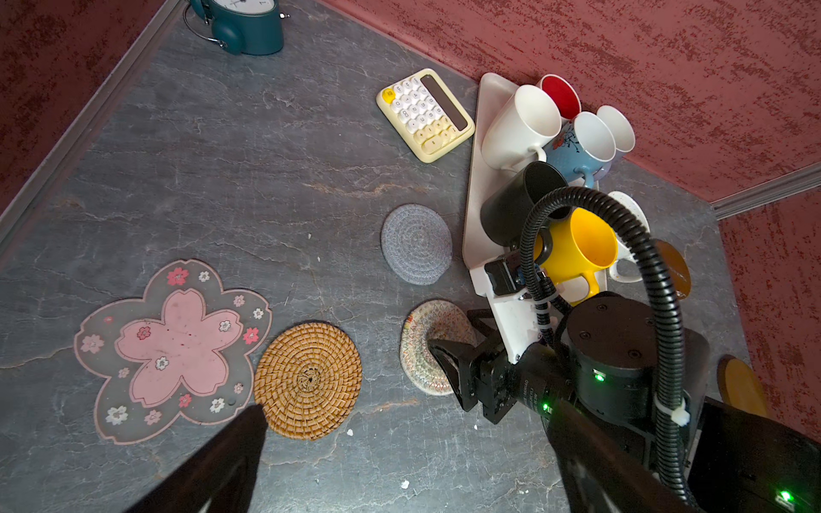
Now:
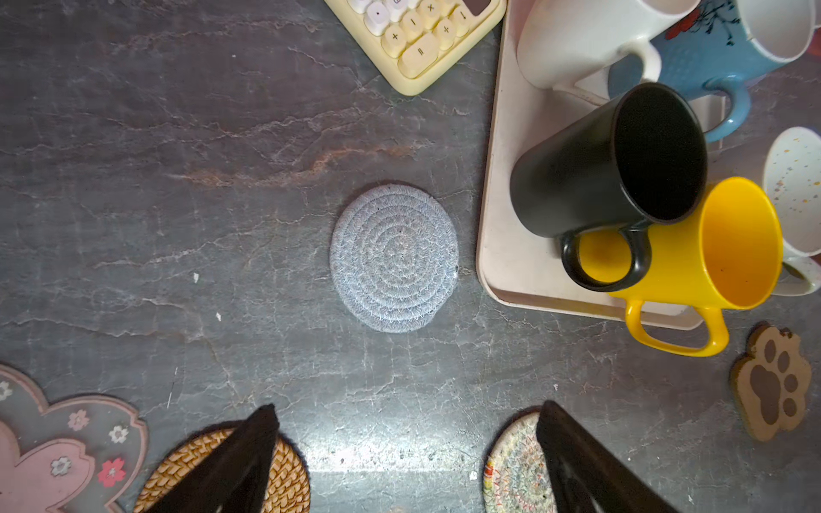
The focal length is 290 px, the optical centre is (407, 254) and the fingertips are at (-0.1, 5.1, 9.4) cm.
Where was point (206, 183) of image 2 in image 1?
[320, 190]
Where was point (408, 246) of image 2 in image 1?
[424, 237]
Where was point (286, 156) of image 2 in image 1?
[361, 183]
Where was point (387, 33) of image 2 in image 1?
[417, 133]
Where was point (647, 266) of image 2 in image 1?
[551, 249]
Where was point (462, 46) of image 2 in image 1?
[453, 143]
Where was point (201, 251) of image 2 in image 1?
[314, 223]
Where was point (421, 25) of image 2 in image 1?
[433, 131]
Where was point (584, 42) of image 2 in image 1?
[512, 146]
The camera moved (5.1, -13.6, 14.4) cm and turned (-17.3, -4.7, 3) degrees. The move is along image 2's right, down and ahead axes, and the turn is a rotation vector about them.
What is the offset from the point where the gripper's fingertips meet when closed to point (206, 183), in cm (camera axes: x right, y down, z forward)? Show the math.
In image 1: (320, 190)
Lens distortion: small
Without the rotation = (320, 190) rotated by (17.3, 4.7, -3) degrees = (331, 96)
Parallax in x = 331 - 206 = 125 px
Pixels from centre = 331 - 407 = -76 px
Depth = (focal length * move right - pixels from centre * move ahead) / parallax = (290 * 5.1 - (-76) * 14.4) / 125 = (1479 - (-1094.4)) / 125 = 2573.4 / 125 = 20.6 cm
Right of the camera ~ -14.3 cm
Down from the camera ~ -4.7 cm
From the fingertips = (right, down, depth) - fingertips = (-14.3, -4.7, 20.6) - (-0.1, 5.1, 9.4) = (-14.2, -9.8, 11.2) cm
Between the fingers? no
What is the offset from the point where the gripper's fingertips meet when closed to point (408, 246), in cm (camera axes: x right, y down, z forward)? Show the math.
In image 1: (424, 237)
Lens distortion: small
Without the rotation = (424, 237) rotated by (17.3, 4.7, -3) degrees = (447, 142)
Parallax in y = 142 - 246 = -104 px
Pixels from centre = 142 - 254 = -112 px
Depth = (focal length * move down - pixels from centre * move ahead) / parallax = (290 * (-13.6) - (-112) * 14.4) / (-104) = (-3944 - (-1612.8)) / (-104) = -2331.2 / (-104) = 22.4 cm
Right of the camera = (x - centre x) * depth / focal length = (408 - 407) * 22.4 / 290 = 0.1 cm
Down from the camera = (y - centre y) * depth / focal length = (246 - 254) * 22.4 / 290 = -0.6 cm
From the fingertips = (right, down, depth) - fingertips = (0.1, -0.6, 22.4) - (-0.1, 5.1, 9.4) = (0.2, -5.7, 13.0) cm
Between the fingers? no
